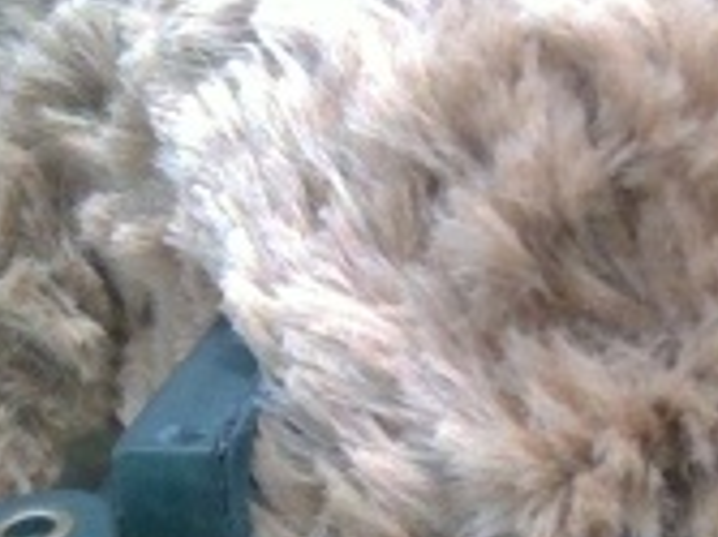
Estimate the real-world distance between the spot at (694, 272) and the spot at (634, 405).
1 centimeter or so.
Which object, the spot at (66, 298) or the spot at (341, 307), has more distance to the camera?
The spot at (66, 298) is further away.
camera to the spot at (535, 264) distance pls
It's 7 centimeters away.
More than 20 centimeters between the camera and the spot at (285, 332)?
No.
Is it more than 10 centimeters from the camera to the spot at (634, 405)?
No.
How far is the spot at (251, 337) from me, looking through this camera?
Its depth is about 8 centimeters.
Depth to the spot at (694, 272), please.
The camera is 7 centimeters from the spot at (694, 272).
